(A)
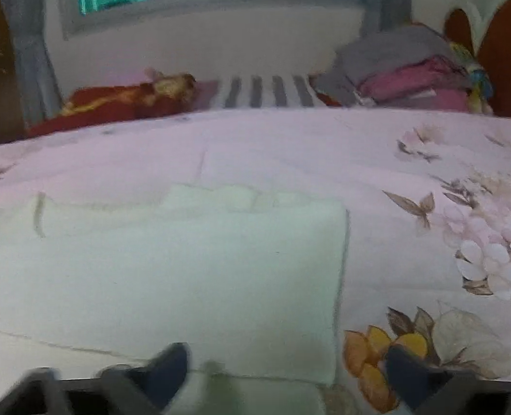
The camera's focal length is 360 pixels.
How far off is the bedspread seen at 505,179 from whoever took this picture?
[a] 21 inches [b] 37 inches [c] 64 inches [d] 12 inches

[d] 12 inches

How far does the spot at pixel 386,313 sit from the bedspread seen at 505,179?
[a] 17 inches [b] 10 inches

[b] 10 inches

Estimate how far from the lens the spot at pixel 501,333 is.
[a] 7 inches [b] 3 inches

[a] 7 inches

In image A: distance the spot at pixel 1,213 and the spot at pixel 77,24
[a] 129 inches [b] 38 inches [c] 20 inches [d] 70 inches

[d] 70 inches

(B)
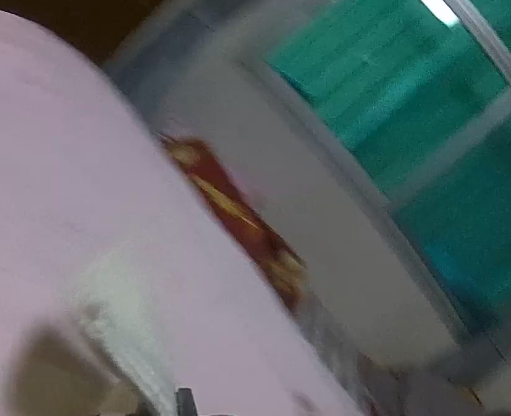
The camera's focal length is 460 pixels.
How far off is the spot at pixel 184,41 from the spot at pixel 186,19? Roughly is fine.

4 inches

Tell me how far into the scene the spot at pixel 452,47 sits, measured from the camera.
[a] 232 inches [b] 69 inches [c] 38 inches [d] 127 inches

[b] 69 inches

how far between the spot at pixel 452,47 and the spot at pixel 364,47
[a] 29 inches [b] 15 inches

[b] 15 inches

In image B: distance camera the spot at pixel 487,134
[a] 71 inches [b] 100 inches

[a] 71 inches

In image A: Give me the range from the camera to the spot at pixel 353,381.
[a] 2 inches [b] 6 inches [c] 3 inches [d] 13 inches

[b] 6 inches

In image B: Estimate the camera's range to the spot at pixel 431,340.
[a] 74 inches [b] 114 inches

[a] 74 inches

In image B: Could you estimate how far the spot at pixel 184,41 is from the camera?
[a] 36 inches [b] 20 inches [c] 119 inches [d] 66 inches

[d] 66 inches

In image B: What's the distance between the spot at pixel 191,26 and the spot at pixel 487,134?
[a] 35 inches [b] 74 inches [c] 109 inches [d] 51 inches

[d] 51 inches

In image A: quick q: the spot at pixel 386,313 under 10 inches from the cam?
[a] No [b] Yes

[b] Yes

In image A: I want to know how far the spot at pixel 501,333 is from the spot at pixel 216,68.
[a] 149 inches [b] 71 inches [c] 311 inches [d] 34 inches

[b] 71 inches

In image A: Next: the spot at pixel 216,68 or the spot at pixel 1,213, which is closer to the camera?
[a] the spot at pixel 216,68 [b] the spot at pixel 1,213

[b] the spot at pixel 1,213

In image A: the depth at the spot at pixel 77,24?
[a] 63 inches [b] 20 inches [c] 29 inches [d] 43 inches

[a] 63 inches

